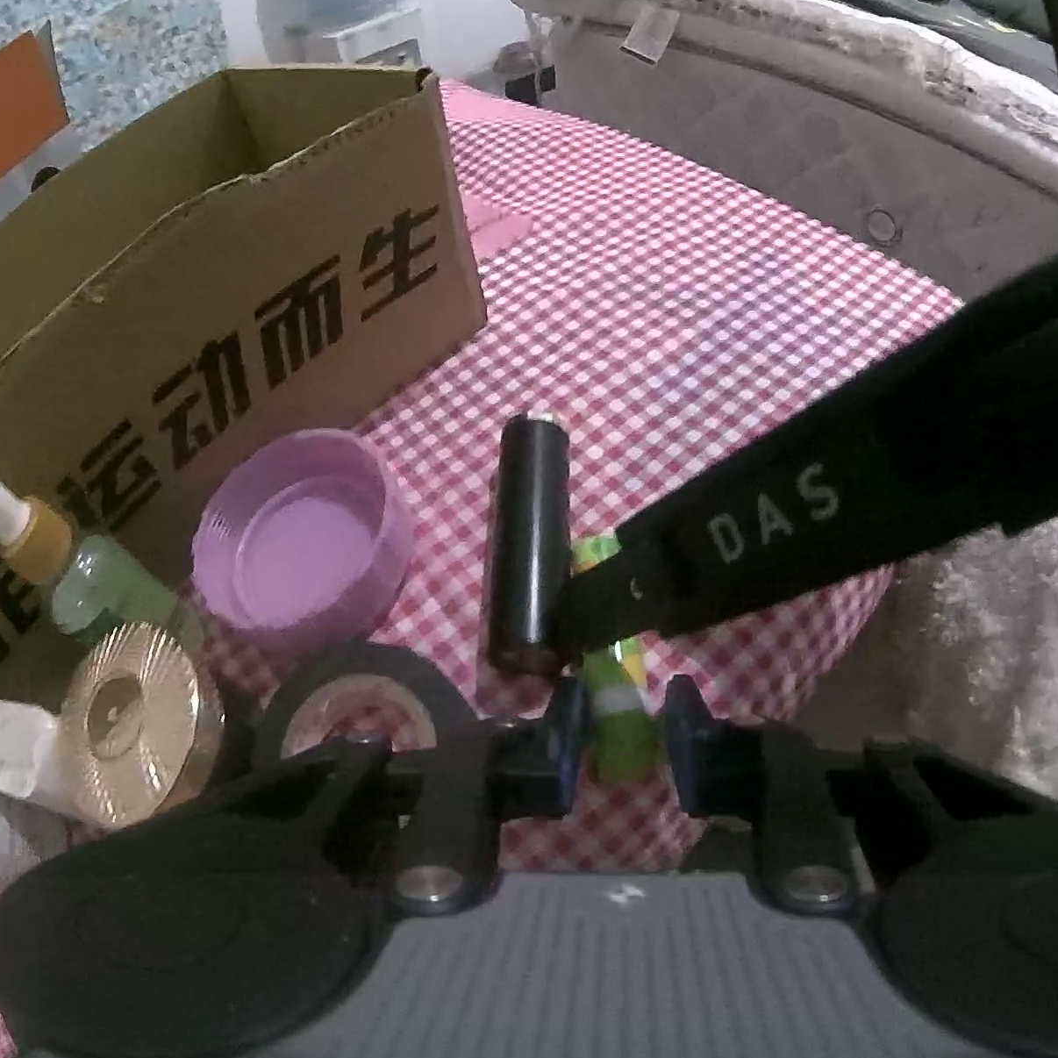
<question>If the photo were cut along a vertical line running between the gold-lidded jar and the black cylinder near (x=527, y=547), which piece would hold the gold-lidded jar, the right or left one?
A) left
B) right</question>
<answer>A) left</answer>
<question>Were the gold-lidded jar exchanged with an item placed at the very middle of the picture, in which direction, left or right, would the item be carried?
A) left
B) right</question>
<answer>A) left</answer>
<question>If the dropper bottle near (x=65, y=569) is handed over to where the purple lid sits, which way does it travel in the image, left or right?
A) left
B) right</question>
<answer>B) right</answer>
<question>If the pink checked cloth near (x=705, y=310) were shoved to the left across the picture, would it head toward the edge or the middle?
A) the edge
B) the middle</question>
<answer>B) the middle</answer>
